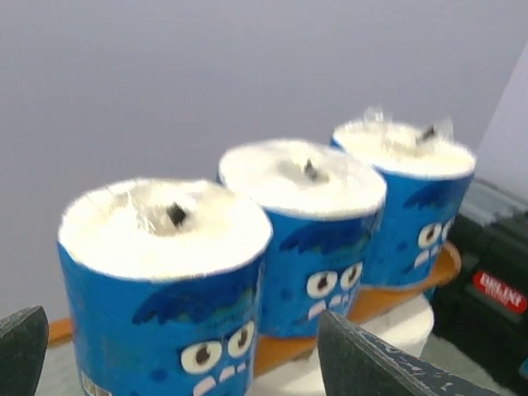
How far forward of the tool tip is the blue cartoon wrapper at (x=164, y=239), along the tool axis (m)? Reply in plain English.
The approach depth from the fingertips to the blue cartoon wrapper at (x=164, y=239) is about 0.072 meters.
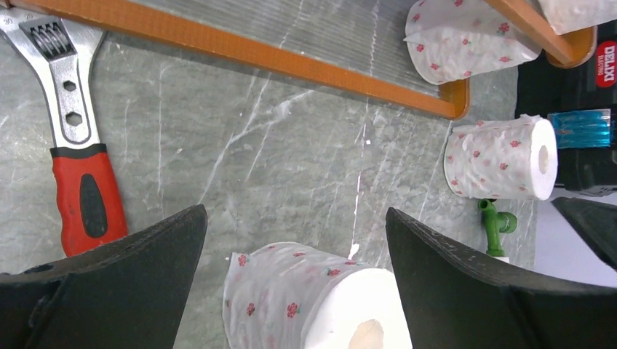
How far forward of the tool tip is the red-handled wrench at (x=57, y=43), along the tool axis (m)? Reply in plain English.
The approach depth from the fingertips to the red-handled wrench at (x=57, y=43) is about 0.101 meters.
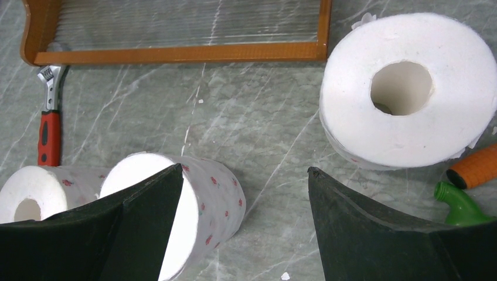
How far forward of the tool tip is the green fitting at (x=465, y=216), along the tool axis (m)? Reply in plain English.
The approach depth from the fingertips to the green fitting at (x=465, y=216) is about 0.013 meters.
